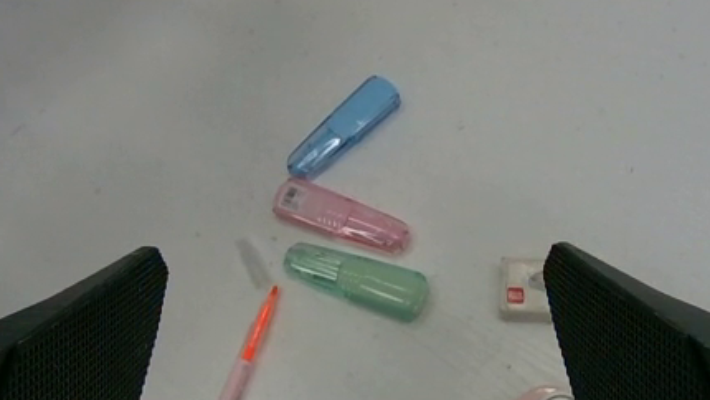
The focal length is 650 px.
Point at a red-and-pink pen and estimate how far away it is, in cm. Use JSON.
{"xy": [238, 379], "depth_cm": 36.2}
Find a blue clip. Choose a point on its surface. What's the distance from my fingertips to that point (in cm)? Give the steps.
Where the fingertips would meet: pixel (353, 248), depth ≈ 14.9 cm
Blue clip: pixel (373, 101), depth ≈ 41.1 cm
Ahead = object depth - fingertip depth = 41.1 - 14.9 = 26.2 cm
Right of the fingertips ≈ 1.0 cm
Down from the fingertips ≈ -6.1 cm
Straight-line distance = √(ahead² + right² + down²) = √(26.2² + 1.0² + (-6.1)²) = 26.9 cm
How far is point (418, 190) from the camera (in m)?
0.393
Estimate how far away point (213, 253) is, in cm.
40.1
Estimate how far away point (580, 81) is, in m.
0.404
